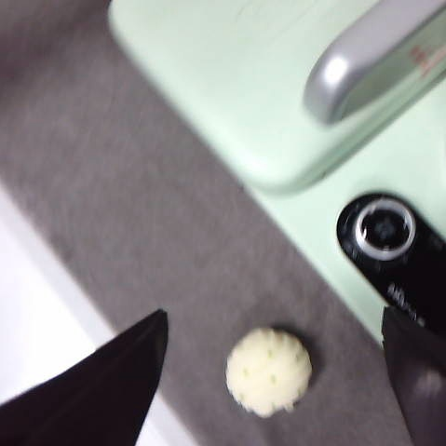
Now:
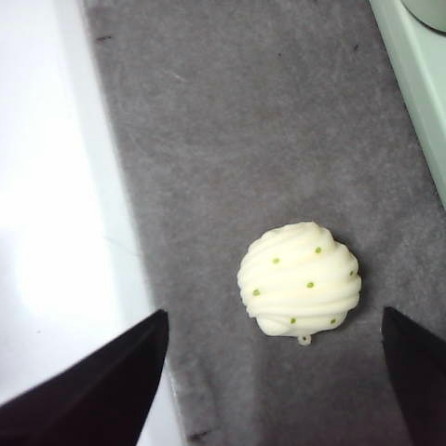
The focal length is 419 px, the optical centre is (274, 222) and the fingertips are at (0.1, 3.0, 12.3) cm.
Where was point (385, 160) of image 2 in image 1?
[294, 259]
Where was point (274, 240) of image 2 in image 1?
[241, 354]
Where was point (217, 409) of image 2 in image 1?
out of view
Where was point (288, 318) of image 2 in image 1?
[270, 403]
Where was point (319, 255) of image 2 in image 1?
[271, 357]
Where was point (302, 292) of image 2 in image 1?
[270, 386]
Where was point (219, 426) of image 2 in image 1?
out of view
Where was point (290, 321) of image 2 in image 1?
[272, 406]
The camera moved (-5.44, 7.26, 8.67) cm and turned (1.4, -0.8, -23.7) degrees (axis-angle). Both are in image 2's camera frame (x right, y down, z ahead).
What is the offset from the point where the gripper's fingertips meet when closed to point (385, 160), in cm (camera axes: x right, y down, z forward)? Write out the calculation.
Same point in image 1: (294, 259)
Lens distortion: small
Without the rotation = (294, 259) rotated by (-1.4, 0.8, 23.7) degrees = (281, 275)
Shift in y = 275 - 160 = 115 px
Pixels from centre = 275 - 222 = 53 px
Depth = (focal length · move down - pixels from centre · move ahead) / shift = (419 · 7.26 - 53 · 8.67) / 115 = (3041.94 - 459.51) / 115 = 2582.43 / 115 = 22.5 cm
Right of the camera = (x - centre x) · depth / focal length = (385 - 274) · 22.5 / 419 = 6.0 cm
Down from the camera = (y - centre y) · depth / focal length = (160 - 222) · 22.5 / 419 = -3.3 cm
Offset = (right, down, depth) - fingertips = (6.0, -3.3, 22.5) - (0.1, 3.0, 12.3) = (5.9, -6.3, 10.2) cm
Would the fingertips close on that exact spot? no
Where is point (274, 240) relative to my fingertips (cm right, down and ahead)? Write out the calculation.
Same point in image 1: (241, 354)
Lens distortion: small
Without the rotation = (241, 354) rotated by (-1.4, 0.8, 23.7) degrees = (194, 341)
Shift in y = 341 - 240 = 101 px
Pixels from centre = 341 - 222 = 119 px
Depth = (focal length · move down - pixels from centre · move ahead) / shift = (419 · 7.26 - 119 · 8.67) / 101 = (3041.94 - 1031.73) / 101 = 2010.21 / 101 = 19.9 cm
Right of the camera = (x - centre x) · depth / focal length = (274 - 274) · 19.9 / 419 = 0.0 cm
Down from the camera = (y - centre y) · depth / focal length = (240 - 222) · 19.9 / 419 = 0.9 cm
Offset = (right, down, depth) - fingertips = (0.0, 0.9, 19.9) - (0.1, 3.0, 12.3) = (-0.1, -2.1, 7.6) cm
Would the fingertips close on that exact spot? no
